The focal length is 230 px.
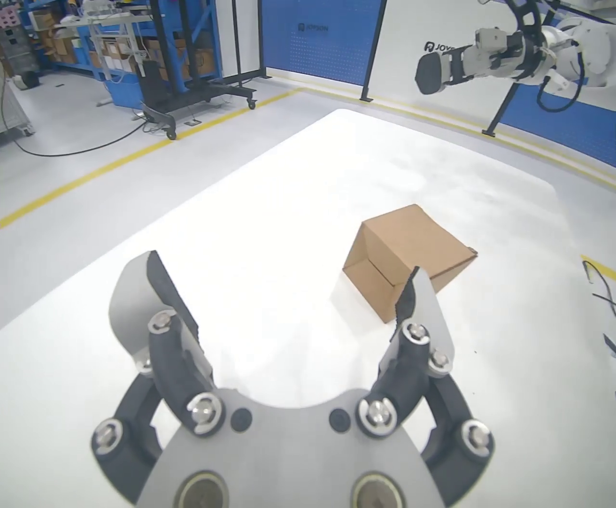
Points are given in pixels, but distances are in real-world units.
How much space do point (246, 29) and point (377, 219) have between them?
3.77m

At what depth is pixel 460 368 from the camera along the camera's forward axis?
0.720 ft

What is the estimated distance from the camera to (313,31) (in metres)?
2.54

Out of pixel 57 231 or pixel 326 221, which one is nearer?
pixel 326 221

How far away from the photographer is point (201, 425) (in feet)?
0.18

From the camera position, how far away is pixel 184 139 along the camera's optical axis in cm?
182.7

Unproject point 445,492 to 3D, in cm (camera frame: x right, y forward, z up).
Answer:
(3.7, 5.1, -5.7)

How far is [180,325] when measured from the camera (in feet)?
0.28

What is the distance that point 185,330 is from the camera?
0.09 meters

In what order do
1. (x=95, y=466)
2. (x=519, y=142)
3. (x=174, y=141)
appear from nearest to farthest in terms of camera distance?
1. (x=95, y=466)
2. (x=174, y=141)
3. (x=519, y=142)

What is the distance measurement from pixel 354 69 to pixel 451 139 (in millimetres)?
1408

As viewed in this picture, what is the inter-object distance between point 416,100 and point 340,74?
3.131 ft

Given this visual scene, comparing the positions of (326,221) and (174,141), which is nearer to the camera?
(326,221)

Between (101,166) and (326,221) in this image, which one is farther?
(101,166)

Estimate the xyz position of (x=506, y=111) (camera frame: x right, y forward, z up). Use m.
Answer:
(2.182, 2.187, 1.514)

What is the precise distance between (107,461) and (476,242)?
1.462 ft

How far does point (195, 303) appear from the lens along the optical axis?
0.782ft

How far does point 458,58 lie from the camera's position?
1.030ft

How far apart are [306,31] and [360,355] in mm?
3651

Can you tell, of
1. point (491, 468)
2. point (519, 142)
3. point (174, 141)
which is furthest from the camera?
point (519, 142)

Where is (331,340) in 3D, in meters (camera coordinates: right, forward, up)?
(0.036, 0.226, -0.081)

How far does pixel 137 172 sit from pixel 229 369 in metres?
1.76

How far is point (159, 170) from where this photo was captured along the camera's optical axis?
4.982ft
